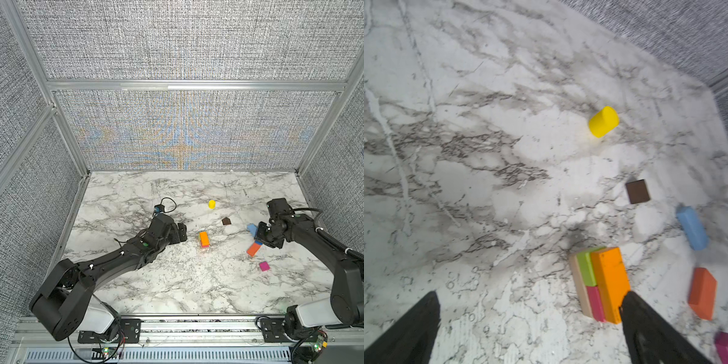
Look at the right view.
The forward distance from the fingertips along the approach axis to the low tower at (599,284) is 3 inches.
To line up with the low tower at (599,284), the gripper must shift right.
